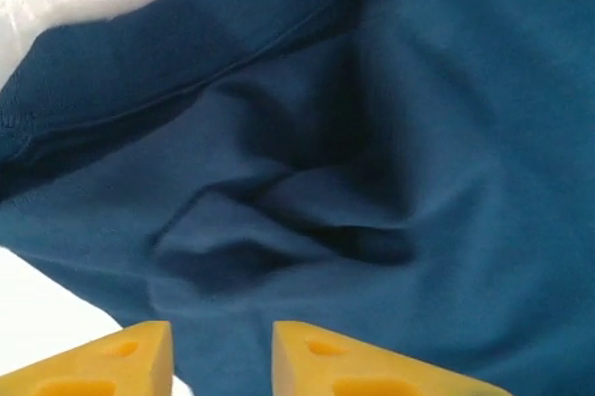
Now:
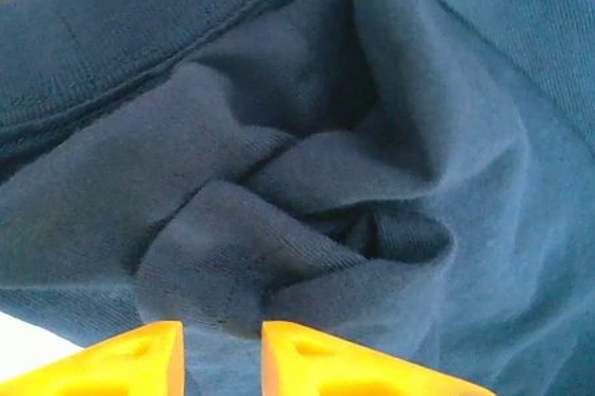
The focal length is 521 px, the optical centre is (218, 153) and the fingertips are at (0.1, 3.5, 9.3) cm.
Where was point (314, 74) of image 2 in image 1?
[313, 110]
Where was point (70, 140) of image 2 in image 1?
[108, 144]
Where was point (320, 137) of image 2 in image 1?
[309, 163]
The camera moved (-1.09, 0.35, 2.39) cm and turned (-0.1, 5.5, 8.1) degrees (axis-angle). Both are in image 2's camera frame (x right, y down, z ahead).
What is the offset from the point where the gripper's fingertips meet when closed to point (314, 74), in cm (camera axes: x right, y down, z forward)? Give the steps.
In image 1: (313, 110)
Lens distortion: small
Corrected for the turn = (313, 110) rotated by (0.1, -5.5, -8.1) degrees = (255, 100)
Parallax in x = 255 - 314 = -59 px
Pixels from centre = 255 - 218 = 37 px
Depth = (focal length * move right - pixels from centre * move ahead) / parallax = (521 * (-1.09) - 37 * 2.39) / (-59) = (-567.89 - 88.43) / (-59) = -656.32 / (-59) = 11.1 cm
Right of the camera = (x - centre x) * depth / focal length = (314 - 218) * 11.1 / 521 = 2.0 cm
Down from the camera = (y - centre y) * depth / focal length = (74 - 153) * 11.1 / 521 = -1.7 cm
From the fingertips = (right, down, depth) - fingertips = (2.0, -1.7, 11.1) - (0.1, 3.5, 9.3) = (1.9, -5.2, 1.8) cm
Is that point where the fingertips would close? no
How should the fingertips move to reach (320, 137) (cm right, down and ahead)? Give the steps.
In image 1: (309, 163)
Lens distortion: small
Corrected for the turn = (309, 163) rotated by (0.1, -5.5, -8.1) degrees = (259, 153)
Parallax in x = 259 - 320 = -61 px
Pixels from centre = 259 - 218 = 41 px
Depth = (focal length * move right - pixels from centre * move ahead) / parallax = (521 * (-1.09) - 41 * 2.39) / (-61) = (-567.89 - 97.99) / (-61) = -665.88 / (-61) = 10.9 cm
Right of the camera = (x - centre x) * depth / focal length = (320 - 218) * 10.9 / 521 = 2.1 cm
Down from the camera = (y - centre y) * depth / focal length = (137 - 153) * 10.9 / 521 = -0.3 cm
From the fingertips = (right, down, depth) - fingertips = (2.1, -0.3, 10.9) - (0.1, 3.5, 9.3) = (2.0, -3.8, 1.6) cm
Is that point where the fingertips would close? no
